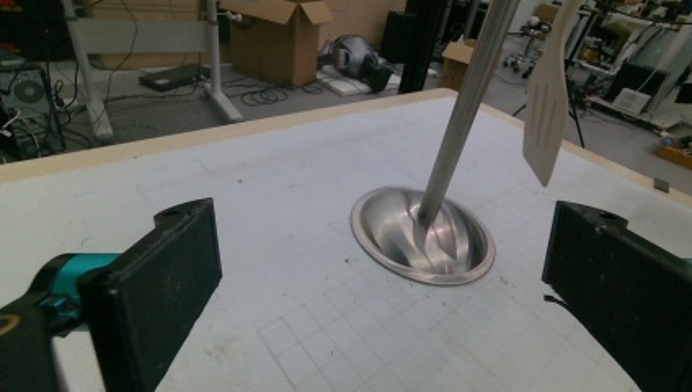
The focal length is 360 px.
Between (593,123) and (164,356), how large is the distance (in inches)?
132.75

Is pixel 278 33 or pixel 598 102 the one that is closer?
pixel 278 33

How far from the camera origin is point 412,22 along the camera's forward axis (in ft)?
9.540

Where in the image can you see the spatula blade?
(547,98)

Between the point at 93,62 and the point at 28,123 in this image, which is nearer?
the point at 28,123

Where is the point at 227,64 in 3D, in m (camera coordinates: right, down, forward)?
(-0.837, -0.924, 2.489)

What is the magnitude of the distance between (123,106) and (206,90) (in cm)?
43.5

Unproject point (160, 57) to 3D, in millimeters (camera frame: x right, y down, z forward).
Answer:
(-1181, -876, 2239)

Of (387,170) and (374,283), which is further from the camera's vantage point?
(387,170)

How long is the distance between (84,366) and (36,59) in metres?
2.687

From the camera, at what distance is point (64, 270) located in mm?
65

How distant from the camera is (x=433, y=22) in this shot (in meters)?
1.474

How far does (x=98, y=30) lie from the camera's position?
5.145 ft

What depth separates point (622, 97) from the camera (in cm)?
288.3

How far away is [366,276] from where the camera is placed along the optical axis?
307 mm

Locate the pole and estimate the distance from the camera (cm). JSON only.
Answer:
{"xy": [465, 115], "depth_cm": 28.9}

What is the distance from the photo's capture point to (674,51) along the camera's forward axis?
2720mm

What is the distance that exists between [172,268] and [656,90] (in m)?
3.816

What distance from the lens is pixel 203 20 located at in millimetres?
1892
